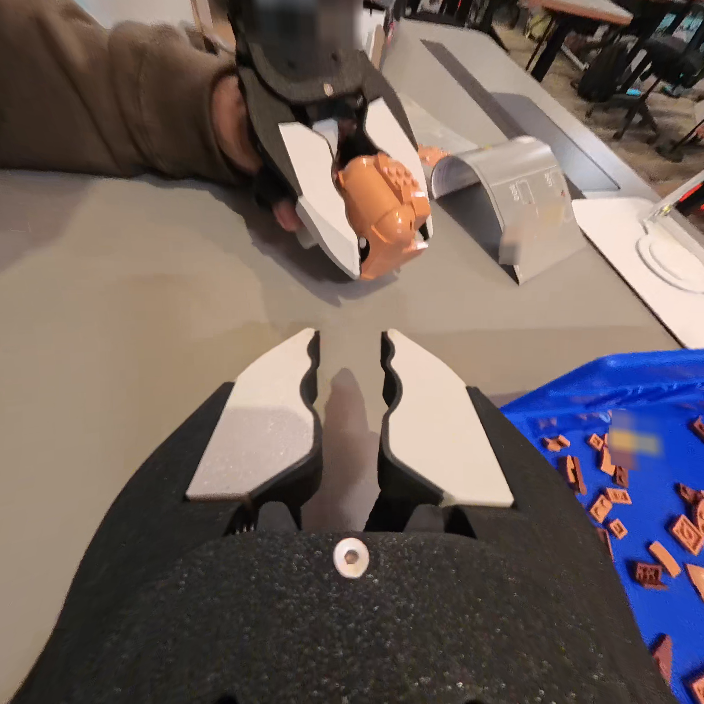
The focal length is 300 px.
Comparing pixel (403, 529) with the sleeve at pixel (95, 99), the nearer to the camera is pixel (403, 529).
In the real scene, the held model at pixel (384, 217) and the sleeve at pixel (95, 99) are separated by 23.2 cm, point to point.
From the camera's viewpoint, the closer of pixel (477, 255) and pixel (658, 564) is pixel (658, 564).
